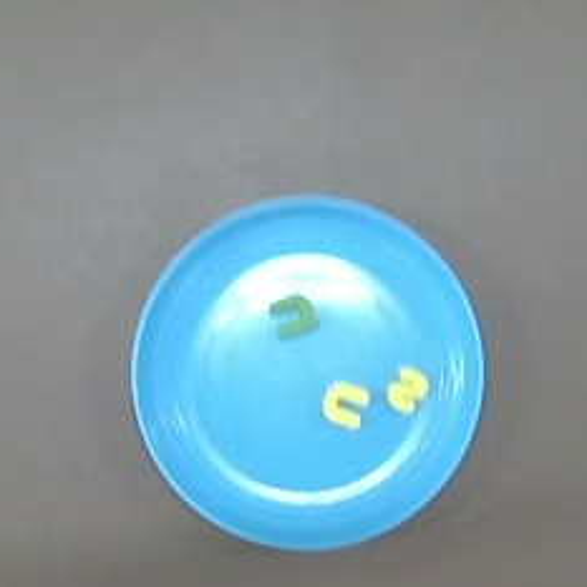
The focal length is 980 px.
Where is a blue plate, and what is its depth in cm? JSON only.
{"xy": [235, 452], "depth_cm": 56.8}
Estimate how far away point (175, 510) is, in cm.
58.1
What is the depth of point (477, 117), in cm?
55.7
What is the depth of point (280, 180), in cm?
56.1
